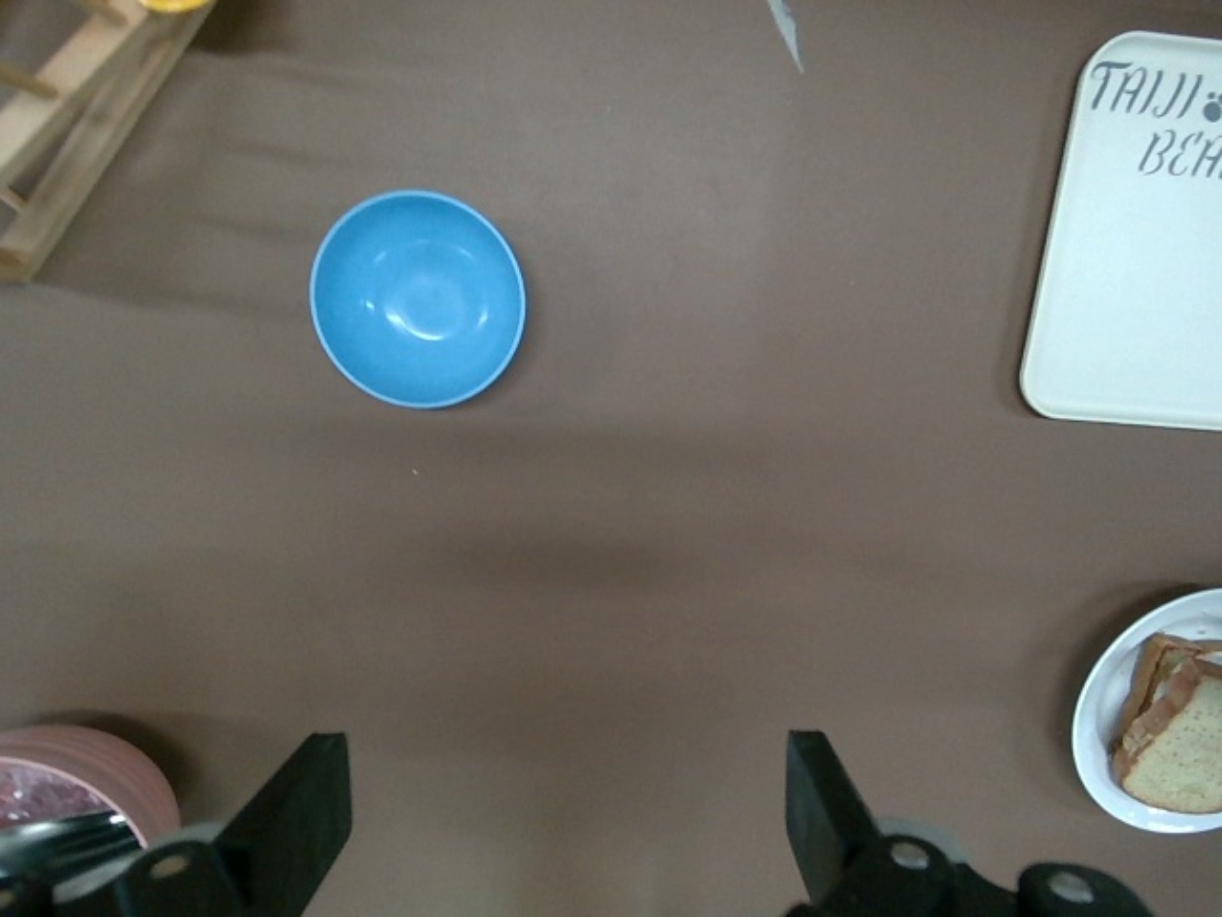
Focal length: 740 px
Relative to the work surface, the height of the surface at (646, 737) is 0 millimeters.
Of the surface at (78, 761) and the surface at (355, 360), the surface at (355, 360) is lower.
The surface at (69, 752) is 60 millimeters above the work surface.
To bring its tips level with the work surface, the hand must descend 386 millimeters.
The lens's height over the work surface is 533 millimeters.
